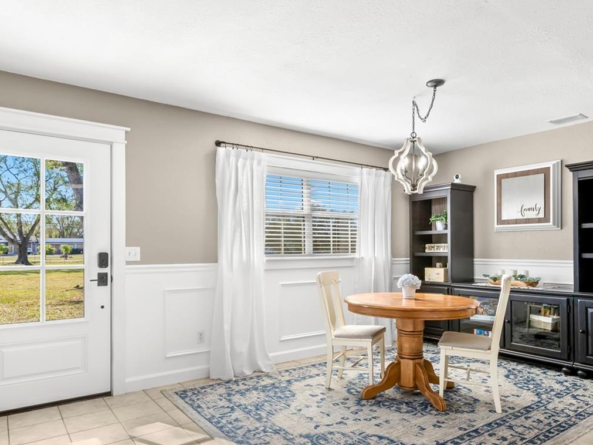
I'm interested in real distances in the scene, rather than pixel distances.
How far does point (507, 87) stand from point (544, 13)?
114 cm

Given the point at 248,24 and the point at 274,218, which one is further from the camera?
the point at 274,218

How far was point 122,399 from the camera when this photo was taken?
3.57 metres

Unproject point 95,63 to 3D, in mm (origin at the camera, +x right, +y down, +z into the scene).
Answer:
(-1406, -1111, 3263)

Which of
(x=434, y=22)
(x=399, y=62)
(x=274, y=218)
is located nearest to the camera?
(x=434, y=22)

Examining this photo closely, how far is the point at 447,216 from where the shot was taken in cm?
531

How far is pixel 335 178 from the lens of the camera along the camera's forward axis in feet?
17.3

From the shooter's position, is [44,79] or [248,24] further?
[44,79]

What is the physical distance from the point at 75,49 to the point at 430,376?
350cm

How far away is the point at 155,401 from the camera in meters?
3.51

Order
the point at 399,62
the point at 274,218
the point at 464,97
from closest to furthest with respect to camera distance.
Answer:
the point at 399,62 < the point at 464,97 < the point at 274,218

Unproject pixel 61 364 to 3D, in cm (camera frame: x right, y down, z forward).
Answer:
(-181, 110, 349)

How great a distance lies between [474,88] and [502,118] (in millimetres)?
1006

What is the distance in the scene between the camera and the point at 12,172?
3.40 metres

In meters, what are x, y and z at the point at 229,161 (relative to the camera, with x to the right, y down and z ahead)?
(-0.63, -0.57, 4.35)

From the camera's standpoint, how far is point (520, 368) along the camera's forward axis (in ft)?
13.9

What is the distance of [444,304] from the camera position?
11.2 ft

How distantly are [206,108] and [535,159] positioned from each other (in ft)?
11.7

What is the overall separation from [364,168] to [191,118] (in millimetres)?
2194

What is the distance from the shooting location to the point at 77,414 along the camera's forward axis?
3.25 metres

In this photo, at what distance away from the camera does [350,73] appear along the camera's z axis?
11.2 feet

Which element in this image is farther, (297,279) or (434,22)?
(297,279)

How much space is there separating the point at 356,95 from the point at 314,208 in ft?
5.23
